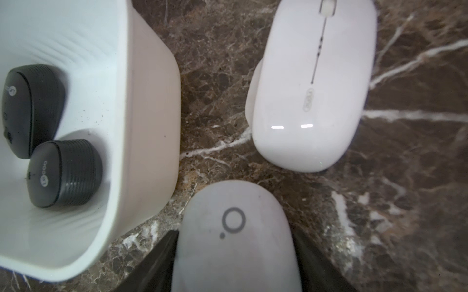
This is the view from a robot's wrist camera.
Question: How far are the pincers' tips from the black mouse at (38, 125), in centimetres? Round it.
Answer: 23 cm.

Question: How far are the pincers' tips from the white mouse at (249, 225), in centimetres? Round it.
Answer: 3 cm.

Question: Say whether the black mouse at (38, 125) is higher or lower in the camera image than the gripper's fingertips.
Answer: Higher.

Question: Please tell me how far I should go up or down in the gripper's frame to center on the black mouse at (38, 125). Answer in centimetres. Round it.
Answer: Up by 3 cm.

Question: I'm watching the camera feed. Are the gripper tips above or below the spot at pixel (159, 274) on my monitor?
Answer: Above.

